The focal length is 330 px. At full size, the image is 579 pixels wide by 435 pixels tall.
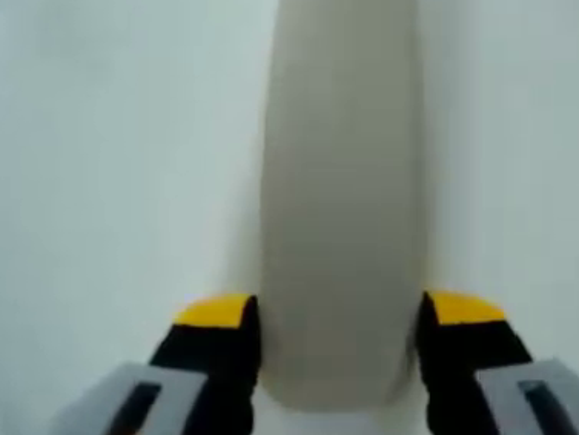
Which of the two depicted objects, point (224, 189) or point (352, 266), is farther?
point (224, 189)

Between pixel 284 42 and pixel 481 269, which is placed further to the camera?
pixel 481 269

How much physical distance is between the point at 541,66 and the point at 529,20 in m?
0.032

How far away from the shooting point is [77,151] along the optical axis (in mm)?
137

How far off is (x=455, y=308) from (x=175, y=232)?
0.364ft

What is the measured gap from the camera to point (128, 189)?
135 mm

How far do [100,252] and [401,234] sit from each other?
13.3 cm

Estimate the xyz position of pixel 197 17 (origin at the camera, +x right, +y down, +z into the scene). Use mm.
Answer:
(-50, -95, 134)

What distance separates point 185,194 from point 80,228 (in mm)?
63

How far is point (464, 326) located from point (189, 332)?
0.257 ft

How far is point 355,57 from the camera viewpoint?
100 mm

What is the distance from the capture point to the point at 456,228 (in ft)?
0.413

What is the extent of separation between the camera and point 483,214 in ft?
0.411

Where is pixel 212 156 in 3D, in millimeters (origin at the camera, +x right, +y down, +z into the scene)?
(-33, -25, 132)

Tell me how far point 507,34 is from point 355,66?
107 mm

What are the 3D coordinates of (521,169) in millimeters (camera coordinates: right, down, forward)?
(110, -19, 124)

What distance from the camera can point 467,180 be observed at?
12.6cm

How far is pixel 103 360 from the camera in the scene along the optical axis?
0.446 ft

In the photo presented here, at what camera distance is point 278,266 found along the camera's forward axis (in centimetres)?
10.5

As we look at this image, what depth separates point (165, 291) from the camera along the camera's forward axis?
13.4cm

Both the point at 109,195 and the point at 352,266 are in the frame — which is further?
the point at 109,195
